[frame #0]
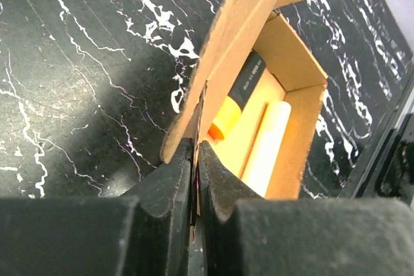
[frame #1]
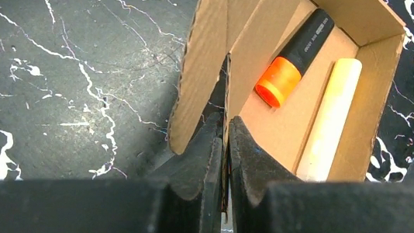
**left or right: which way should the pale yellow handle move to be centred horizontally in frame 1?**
Left

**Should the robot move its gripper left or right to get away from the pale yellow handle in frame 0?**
Left

